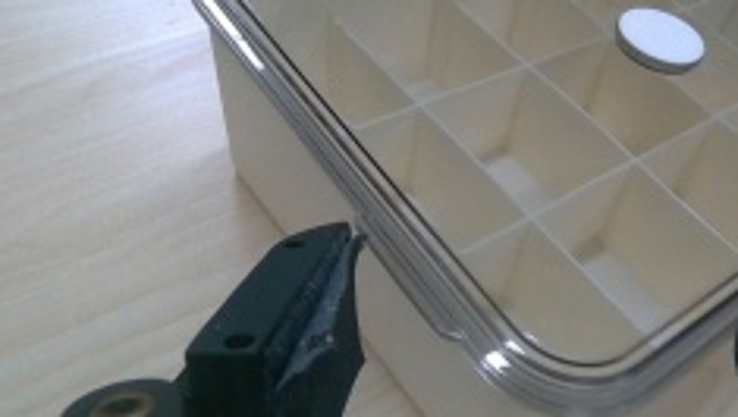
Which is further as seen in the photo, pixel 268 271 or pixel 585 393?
pixel 585 393

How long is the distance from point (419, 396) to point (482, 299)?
0.074 m

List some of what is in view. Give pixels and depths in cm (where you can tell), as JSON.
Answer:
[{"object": "cream compartment box", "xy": [337, 148], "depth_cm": 19.2}, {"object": "white disc", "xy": [664, 39], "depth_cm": 24.8}, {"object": "clear lid", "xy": [604, 86]}, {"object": "wooden table", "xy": [10, 148], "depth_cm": 29.1}]

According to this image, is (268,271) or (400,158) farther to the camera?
(400,158)

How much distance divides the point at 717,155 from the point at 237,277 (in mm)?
206

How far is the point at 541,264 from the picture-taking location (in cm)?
23.0

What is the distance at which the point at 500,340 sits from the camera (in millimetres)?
154

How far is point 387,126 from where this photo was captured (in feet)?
0.835

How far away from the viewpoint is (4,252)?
261 millimetres

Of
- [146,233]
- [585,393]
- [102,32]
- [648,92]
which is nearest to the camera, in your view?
[585,393]

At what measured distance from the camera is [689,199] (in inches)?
11.64

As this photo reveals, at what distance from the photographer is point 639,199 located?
0.254 metres

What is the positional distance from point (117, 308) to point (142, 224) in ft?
0.121

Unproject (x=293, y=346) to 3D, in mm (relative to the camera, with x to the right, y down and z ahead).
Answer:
(-8, 15, 78)

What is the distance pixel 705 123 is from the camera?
268 millimetres

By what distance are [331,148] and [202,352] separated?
0.125m

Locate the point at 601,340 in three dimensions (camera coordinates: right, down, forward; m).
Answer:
(0.077, 0.044, 0.216)

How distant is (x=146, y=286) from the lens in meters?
0.255
